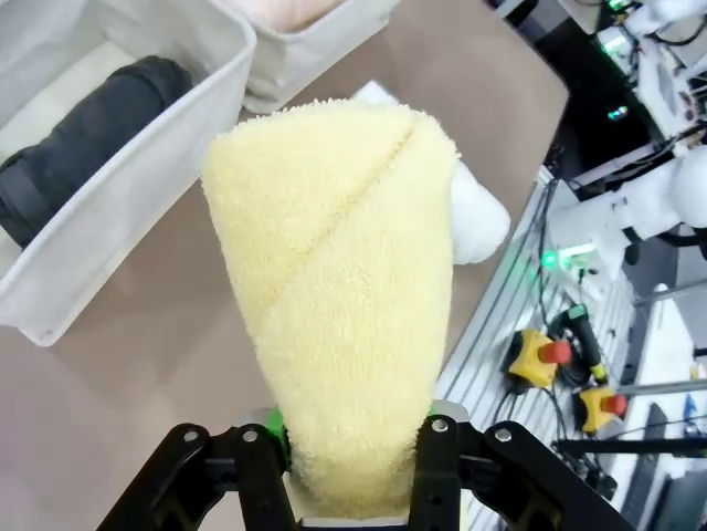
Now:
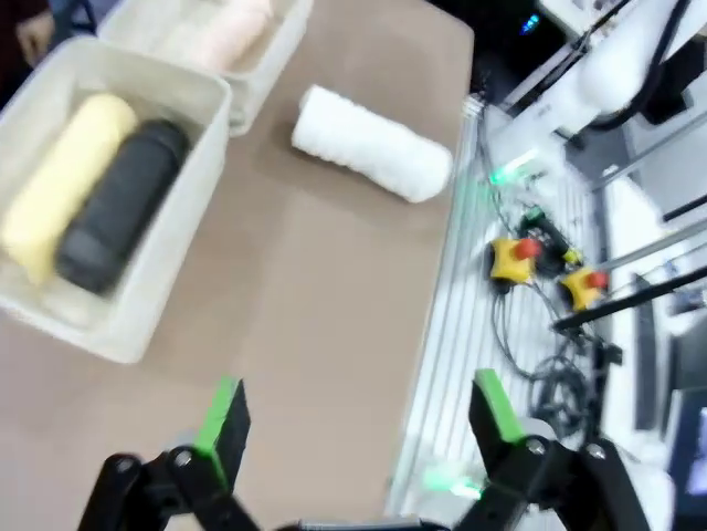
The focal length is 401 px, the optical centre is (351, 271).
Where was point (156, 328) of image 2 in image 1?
[79, 313]
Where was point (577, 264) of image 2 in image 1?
[602, 381]
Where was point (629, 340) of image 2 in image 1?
[625, 477]
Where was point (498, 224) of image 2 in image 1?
[536, 312]
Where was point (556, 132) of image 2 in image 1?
[628, 229]
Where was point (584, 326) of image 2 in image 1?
[586, 454]
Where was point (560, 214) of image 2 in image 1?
[602, 319]
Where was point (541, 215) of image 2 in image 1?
[585, 316]
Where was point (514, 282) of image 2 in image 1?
[532, 384]
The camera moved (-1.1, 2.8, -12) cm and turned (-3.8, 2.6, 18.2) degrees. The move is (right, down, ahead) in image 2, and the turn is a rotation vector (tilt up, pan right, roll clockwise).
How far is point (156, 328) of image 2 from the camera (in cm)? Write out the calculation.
In image 1: (79, 313)
Lens distortion: too large to triangulate
Estimated depth ≈ 39.6 cm
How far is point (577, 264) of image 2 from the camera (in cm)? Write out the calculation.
In image 1: (602, 381)
Lens distortion: too large to triangulate
Estimated depth ≈ 82.9 cm
